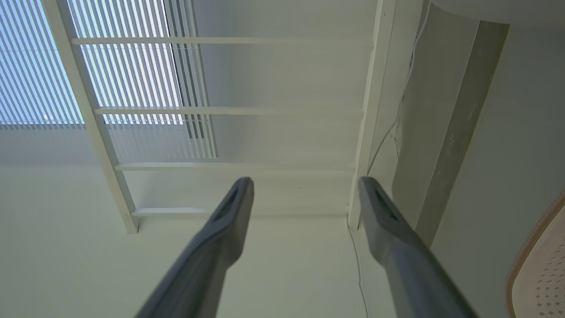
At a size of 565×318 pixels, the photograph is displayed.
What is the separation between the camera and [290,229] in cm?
93.7

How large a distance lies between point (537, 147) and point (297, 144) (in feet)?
2.301

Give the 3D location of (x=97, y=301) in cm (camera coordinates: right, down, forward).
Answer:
(-60.8, 47.0, 87.2)

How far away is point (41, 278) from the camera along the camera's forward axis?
0.905 metres

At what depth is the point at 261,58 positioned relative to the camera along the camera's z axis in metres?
0.873

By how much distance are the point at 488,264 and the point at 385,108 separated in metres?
0.542

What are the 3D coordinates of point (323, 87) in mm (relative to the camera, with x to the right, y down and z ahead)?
(144, -246, 917)

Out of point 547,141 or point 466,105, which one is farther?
point 466,105

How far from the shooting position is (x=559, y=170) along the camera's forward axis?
0.398 metres

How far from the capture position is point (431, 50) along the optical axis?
68.4cm

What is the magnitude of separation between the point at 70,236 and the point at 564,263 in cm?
130.7

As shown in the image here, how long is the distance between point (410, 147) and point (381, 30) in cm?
37.4

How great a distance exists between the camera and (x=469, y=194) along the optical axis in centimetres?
63.1

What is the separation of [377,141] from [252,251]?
1.919 ft

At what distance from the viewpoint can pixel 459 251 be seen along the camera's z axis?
0.663 metres

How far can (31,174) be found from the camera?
1.037 m

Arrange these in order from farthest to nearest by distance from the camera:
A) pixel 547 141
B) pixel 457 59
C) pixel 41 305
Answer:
pixel 41 305
pixel 457 59
pixel 547 141

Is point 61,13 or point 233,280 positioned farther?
point 233,280

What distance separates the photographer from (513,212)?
494 millimetres

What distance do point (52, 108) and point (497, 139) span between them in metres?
1.426

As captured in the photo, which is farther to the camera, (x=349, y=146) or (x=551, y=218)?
(x=349, y=146)

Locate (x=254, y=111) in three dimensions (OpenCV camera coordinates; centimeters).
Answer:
(-7.7, -13.2, 74.4)

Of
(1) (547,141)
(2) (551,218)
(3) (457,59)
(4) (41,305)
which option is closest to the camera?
(2) (551,218)
